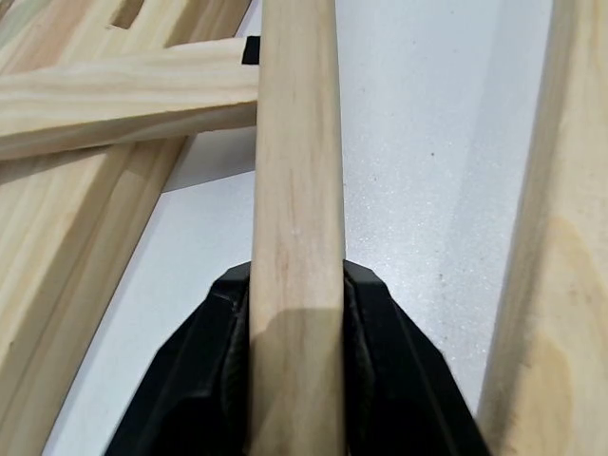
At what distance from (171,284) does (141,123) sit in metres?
0.066

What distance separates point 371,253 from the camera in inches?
4.39

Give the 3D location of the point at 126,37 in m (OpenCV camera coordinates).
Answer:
(-0.083, -0.099, 0.136)

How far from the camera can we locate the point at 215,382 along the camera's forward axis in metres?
0.055

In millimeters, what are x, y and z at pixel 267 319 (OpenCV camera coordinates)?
(-9, 19, 73)

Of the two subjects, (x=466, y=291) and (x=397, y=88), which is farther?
(x=397, y=88)

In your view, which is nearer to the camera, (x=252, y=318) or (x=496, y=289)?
(x=252, y=318)

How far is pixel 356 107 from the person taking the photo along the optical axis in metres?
0.132

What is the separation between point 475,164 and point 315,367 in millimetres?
100

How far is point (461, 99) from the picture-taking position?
0.403 feet

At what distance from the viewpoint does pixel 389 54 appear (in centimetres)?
13.7

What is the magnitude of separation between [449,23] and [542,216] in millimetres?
109

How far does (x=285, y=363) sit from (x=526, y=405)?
58 mm

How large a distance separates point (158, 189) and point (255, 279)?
0.094 meters

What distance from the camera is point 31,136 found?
0.112 metres

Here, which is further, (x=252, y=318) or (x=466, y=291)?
(x=466, y=291)

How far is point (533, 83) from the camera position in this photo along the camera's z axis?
0.386ft

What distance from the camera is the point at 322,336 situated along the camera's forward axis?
0.231 feet

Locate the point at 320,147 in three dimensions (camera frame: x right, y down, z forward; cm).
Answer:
(0.5, -3.0, 8.7)

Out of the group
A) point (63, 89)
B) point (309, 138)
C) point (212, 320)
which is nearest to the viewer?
point (212, 320)

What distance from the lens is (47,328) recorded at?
0.364ft

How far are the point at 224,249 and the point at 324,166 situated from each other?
0.208ft

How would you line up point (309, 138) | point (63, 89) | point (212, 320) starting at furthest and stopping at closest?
point (63, 89)
point (309, 138)
point (212, 320)
